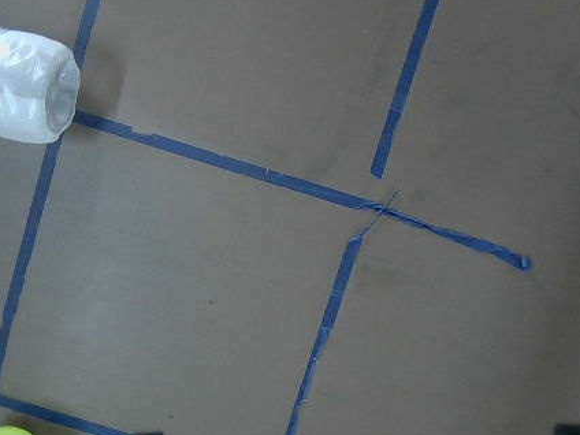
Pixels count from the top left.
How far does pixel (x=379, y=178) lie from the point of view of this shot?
48.7 cm
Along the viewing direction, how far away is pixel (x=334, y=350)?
50.5 cm
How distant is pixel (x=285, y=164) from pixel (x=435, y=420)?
23.8 cm
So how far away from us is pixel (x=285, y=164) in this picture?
48.9 cm
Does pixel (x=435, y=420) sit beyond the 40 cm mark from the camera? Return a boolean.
True
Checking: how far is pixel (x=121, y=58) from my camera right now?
48.5 cm
